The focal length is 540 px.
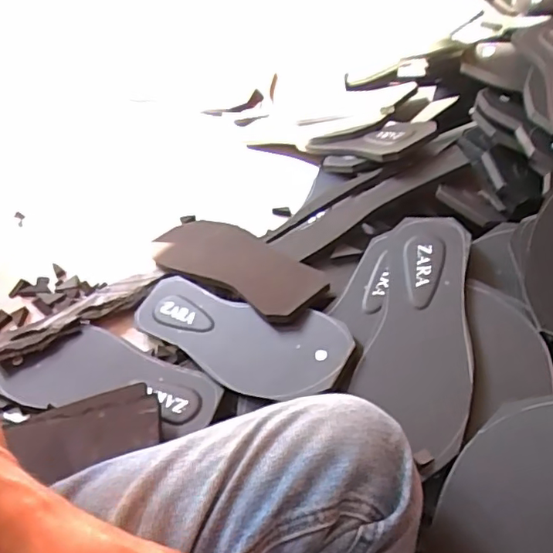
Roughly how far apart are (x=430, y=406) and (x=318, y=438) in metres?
0.155

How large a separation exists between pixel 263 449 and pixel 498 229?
0.332 metres

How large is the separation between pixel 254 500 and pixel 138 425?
19.9 cm

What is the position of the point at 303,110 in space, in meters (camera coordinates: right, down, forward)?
(0.052, -0.323, 1.051)

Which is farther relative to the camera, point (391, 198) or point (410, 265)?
point (391, 198)

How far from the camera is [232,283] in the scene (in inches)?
22.70

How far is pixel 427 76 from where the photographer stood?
73.0cm

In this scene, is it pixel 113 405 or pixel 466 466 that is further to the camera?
pixel 113 405

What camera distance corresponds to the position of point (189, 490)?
32.8 cm

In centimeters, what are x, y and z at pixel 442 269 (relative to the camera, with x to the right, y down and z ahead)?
(15.3, -0.6, 50.0)

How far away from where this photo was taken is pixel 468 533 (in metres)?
0.383

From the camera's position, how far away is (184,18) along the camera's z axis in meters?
0.669

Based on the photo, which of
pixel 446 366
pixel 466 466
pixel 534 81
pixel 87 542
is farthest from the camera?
pixel 534 81

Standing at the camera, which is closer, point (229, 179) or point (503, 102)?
point (503, 102)

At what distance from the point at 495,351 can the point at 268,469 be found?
248 millimetres

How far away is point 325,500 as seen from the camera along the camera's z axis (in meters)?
0.310

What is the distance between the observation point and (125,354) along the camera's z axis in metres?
0.566

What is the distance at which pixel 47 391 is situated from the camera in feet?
1.777

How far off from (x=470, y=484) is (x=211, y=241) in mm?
400

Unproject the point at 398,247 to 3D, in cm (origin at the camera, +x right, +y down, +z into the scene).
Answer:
(12.1, -2.9, 54.0)

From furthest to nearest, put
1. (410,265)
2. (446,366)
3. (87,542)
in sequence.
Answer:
(410,265) → (446,366) → (87,542)

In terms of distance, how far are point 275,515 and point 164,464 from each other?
3.27 inches

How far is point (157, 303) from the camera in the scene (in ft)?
1.979
